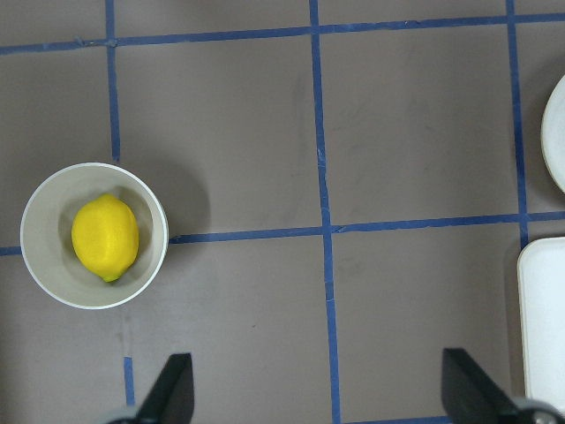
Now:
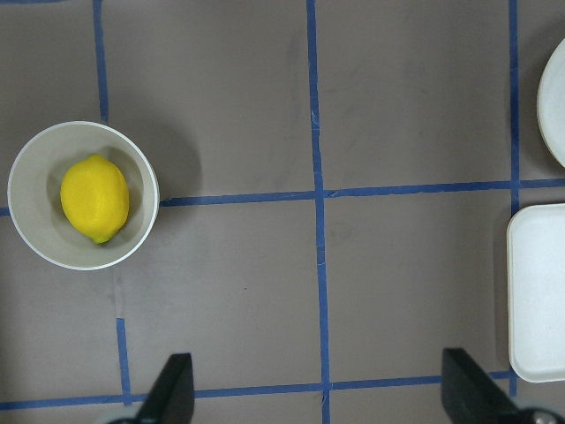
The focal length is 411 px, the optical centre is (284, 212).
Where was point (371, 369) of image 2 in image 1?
[383, 409]
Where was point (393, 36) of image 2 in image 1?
[396, 76]
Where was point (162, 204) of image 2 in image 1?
[171, 241]
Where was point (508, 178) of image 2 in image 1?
[516, 212]
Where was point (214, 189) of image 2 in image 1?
[222, 226]
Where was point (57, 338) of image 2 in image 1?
[65, 378]
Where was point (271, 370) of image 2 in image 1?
[281, 411]
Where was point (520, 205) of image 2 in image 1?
[529, 238]
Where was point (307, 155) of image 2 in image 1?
[314, 191]
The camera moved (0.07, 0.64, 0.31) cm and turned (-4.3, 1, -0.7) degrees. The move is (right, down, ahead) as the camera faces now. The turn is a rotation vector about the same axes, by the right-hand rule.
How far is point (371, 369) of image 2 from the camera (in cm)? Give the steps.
In image 1: (383, 409)
Lens distortion: small
With the camera's turn undone = (383, 409) rotated by (4.3, -1, 0.7) degrees = (370, 373)
Parallax in y = 373 - 369 = 4 px, too small to triangulate
Depth by eye ≈ 51.2 cm
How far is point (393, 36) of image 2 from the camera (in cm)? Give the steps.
In image 1: (396, 76)
Lens distortion: small
With the camera's turn undone = (396, 76) rotated by (4.3, -1, 0.7) degrees = (393, 43)
Parallax in y = 43 - 36 = 7 px, too small to triangulate
Depth by eye ≈ 47.7 cm
